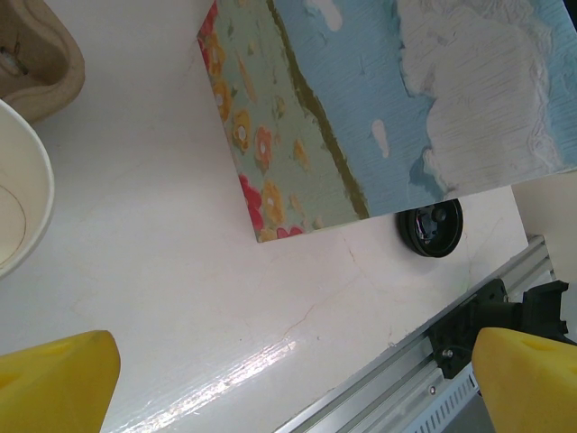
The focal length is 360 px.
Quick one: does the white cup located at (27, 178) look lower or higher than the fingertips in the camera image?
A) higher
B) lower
A)
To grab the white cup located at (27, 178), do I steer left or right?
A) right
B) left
B)
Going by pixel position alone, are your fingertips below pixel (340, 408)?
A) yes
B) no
B)
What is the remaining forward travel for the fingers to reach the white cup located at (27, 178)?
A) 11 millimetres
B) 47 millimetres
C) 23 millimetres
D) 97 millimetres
D)
